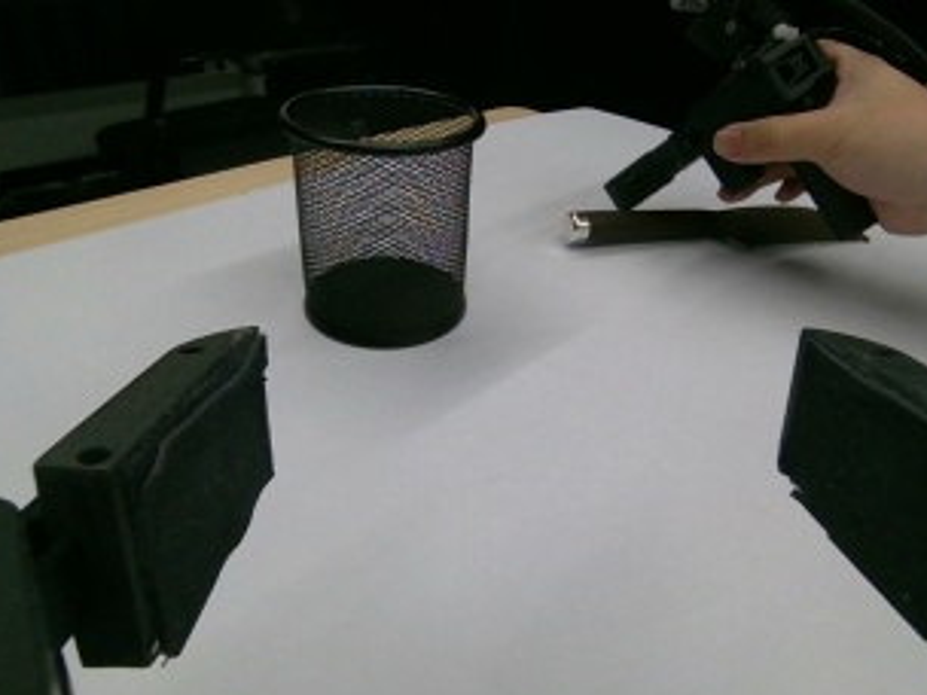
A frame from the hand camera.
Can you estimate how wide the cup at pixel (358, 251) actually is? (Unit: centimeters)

7.4 cm

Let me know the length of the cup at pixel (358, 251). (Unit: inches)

5.0 in

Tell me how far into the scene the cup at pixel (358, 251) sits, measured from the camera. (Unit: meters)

0.288 m

